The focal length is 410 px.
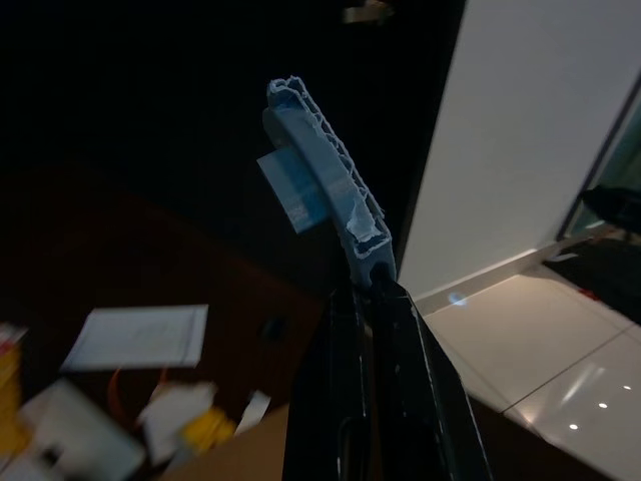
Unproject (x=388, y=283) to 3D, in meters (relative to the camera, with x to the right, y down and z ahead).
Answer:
(0.016, 0.011, 0.099)

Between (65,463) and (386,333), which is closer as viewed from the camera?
(386,333)

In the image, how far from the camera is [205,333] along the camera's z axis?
313mm

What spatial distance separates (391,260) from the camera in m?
0.104

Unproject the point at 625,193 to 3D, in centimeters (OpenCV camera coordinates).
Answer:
(23.3, -3.2, 31.1)

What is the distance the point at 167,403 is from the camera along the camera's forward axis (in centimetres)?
25.7

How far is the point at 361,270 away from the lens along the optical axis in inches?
3.95

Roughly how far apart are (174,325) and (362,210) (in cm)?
25.9

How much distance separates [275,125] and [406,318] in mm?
67

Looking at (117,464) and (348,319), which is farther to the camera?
(117,464)

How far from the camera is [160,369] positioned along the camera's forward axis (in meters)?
0.280

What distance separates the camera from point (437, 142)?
929mm

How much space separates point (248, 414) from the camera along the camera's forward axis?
25.3 centimetres

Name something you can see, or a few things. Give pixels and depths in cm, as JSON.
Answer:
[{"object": "ribbed scrap", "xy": [326, 180], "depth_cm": 10.7}]

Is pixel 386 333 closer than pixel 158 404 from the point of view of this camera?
Yes

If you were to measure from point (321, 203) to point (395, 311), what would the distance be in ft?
0.128

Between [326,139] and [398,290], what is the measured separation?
0.045 metres

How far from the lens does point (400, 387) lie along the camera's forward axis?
0.230ft
